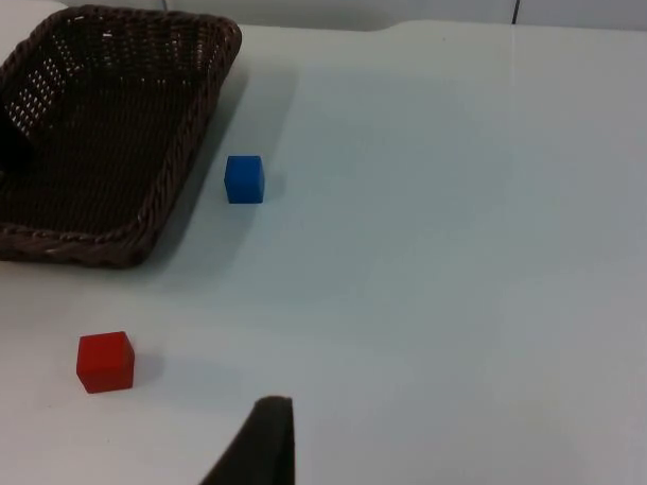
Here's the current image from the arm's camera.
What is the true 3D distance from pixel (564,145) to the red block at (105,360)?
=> 42.9cm.
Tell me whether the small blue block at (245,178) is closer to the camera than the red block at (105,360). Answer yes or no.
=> No.
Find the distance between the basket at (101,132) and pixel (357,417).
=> 36.6cm.
